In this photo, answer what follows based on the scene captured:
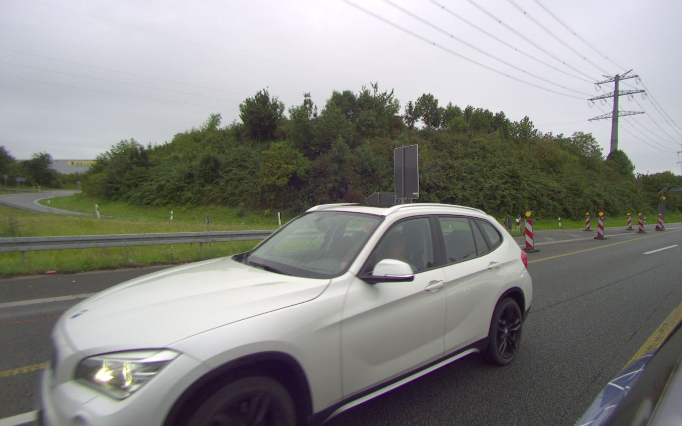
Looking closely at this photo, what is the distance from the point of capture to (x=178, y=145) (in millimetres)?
49226

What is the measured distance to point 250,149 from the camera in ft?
133

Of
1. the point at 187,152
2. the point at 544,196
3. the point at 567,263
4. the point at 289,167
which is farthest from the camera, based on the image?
the point at 187,152

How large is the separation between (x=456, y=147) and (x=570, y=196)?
15.1 metres

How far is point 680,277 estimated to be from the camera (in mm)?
7932

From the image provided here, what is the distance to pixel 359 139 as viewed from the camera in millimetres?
42048

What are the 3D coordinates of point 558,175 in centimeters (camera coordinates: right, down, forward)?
(3111, -447, 4937)

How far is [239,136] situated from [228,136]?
173 centimetres

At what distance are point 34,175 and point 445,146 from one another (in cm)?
8859

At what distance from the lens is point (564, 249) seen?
13.8 metres

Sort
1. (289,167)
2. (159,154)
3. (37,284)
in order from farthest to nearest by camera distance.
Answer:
(159,154) > (289,167) > (37,284)

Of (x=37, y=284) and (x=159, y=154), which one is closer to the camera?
(x=37, y=284)

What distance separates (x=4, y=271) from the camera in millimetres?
7563

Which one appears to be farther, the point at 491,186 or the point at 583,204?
the point at 583,204

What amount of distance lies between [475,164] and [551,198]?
10.1 metres

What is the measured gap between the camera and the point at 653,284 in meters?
7.18

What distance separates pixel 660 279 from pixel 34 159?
10524cm

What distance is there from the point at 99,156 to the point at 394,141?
45521 millimetres

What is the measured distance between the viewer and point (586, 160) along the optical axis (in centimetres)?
6862

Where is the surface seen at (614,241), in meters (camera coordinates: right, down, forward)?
(13.22, 1.51, 16.75)

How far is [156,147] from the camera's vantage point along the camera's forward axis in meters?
52.1

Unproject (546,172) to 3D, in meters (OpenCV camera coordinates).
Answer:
(29.31, -4.85, 49.16)

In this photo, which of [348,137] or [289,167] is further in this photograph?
[348,137]
